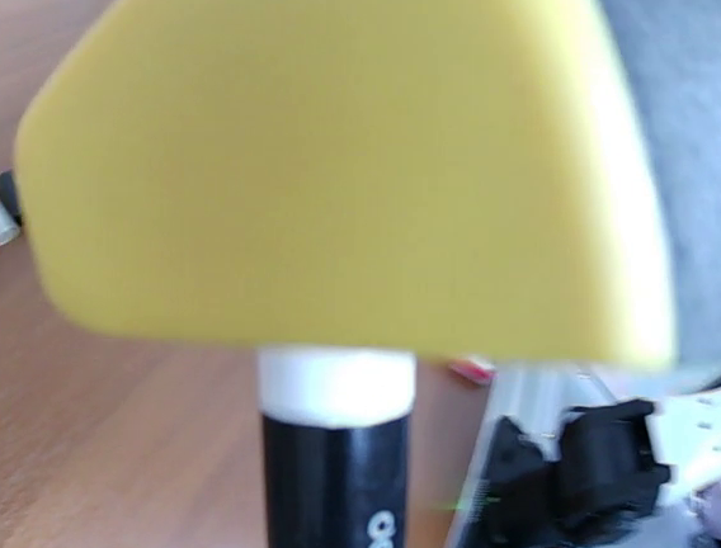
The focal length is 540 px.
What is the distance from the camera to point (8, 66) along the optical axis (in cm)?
33.4

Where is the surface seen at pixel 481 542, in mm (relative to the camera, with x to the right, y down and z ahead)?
(90, 192, 347)

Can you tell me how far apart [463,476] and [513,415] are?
0.344 feet

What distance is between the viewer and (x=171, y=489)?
0.248 m

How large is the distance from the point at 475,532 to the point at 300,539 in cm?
35.7

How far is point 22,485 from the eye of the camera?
7.86 inches

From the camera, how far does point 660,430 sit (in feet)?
0.969

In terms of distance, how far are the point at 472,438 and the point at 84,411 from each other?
0.978 ft

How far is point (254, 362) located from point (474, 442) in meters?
0.198

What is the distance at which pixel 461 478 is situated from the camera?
381mm

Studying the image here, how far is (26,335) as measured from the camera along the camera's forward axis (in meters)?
0.243

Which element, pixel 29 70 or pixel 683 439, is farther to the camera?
pixel 29 70

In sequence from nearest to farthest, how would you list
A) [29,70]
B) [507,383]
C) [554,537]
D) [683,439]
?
[683,439] → [554,537] → [29,70] → [507,383]

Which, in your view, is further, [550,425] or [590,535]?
[550,425]

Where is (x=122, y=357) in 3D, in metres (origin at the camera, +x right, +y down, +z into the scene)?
(-0.132, 0.044, 0.274)

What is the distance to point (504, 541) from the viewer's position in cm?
34.3

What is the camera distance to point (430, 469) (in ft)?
1.206
